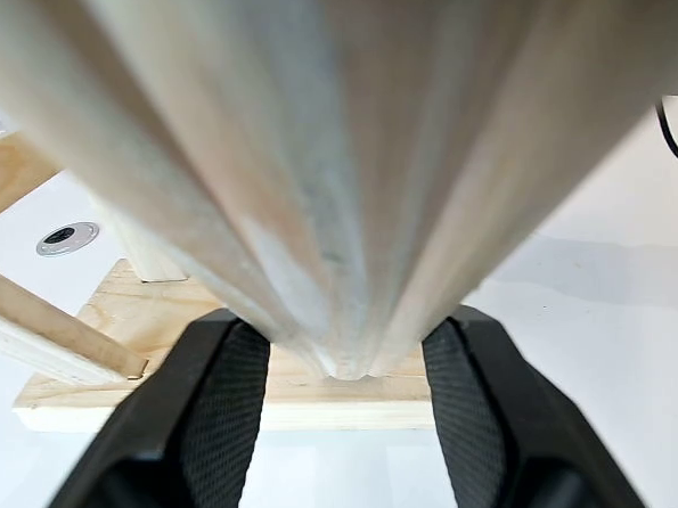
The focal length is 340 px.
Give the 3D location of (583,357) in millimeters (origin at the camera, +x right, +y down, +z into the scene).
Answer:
(148, 63, 204)

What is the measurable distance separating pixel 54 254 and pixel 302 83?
412 mm

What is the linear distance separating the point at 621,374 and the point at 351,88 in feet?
0.79

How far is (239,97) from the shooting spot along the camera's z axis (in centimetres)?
4.0

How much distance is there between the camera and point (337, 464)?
0.17 metres

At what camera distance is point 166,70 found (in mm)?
39

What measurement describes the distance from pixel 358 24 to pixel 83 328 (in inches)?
7.07

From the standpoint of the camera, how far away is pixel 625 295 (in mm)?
238

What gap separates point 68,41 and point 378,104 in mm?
32

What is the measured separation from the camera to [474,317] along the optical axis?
0.247ft

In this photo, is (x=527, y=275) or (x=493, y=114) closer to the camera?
(x=493, y=114)

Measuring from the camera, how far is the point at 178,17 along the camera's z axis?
37 millimetres

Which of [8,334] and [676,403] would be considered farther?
[676,403]

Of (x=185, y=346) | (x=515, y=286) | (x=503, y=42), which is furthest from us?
(x=515, y=286)

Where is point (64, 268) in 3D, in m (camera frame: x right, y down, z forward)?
(-0.257, 0.014, 0.326)

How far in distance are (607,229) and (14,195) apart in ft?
1.39

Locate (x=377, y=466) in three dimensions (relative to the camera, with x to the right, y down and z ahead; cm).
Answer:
(2.0, 10.8, 16.6)

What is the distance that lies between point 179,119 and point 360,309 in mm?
43

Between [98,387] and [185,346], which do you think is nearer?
[185,346]

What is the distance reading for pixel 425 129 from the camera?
0.04 metres

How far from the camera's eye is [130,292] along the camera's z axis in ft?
0.75

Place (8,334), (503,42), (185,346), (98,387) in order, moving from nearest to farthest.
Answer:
(503,42) → (185,346) → (8,334) → (98,387)

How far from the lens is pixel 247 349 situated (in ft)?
0.25
